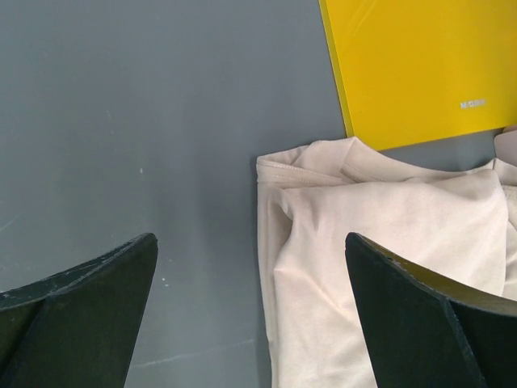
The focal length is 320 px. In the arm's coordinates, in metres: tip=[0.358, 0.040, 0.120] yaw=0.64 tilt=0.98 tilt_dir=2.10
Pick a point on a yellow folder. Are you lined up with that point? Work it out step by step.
Yellow folder: at (419, 65)
Where the gripper would land, going straight down: (230, 234)
Offset right in the image ≈ 0.168 m
Offset up in the image ≈ 0.153 m
Image right, in the arm's axes = (cos(yaw), sin(yaw)) = (cos(0.64), sin(0.64)) = (0.802, 0.597)
Image up, in the arm's axes = (-sin(yaw), cos(yaw)) = (-0.597, 0.802)
Move = offset right × image right + offset up × image up = 0.168 × (0.802, 0.597) + 0.153 × (-0.597, 0.802) = (0.043, 0.223) m
Target = tip + move = (0.358, 0.040) + (0.043, 0.223) = (0.401, 0.263) m
Distance to move = √(0.043² + 0.223²) = 0.227 m
Lined up (within 0.02 m)? 0.227 ≥ 0.02, so no
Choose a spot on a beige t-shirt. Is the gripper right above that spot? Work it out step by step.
Beige t-shirt: at (388, 234)
Where the gripper would land, going straight down: (230, 234)
Offset right in the image ≈ 0.110 m
Offset up in the image ≈ 0.000 m
Image right, in the arm's axes = (cos(yaw), sin(yaw)) = (cos(0.64), sin(0.64)) = (0.802, 0.597)
Image up, in the arm's axes = (-sin(yaw), cos(yaw)) = (-0.597, 0.802)
Move = offset right × image right + offset up × image up = 0.110 × (0.802, 0.597) + 0.000 × (-0.597, 0.802) = (0.088, 0.066) m
Target = tip + move = (0.358, 0.040) + (0.088, 0.066) = (0.446, 0.106) m
Distance to move = √(0.088² + 0.066²) = 0.110 m
Lined up (within 0.02 m)? 0.110 ≥ 0.02, so no
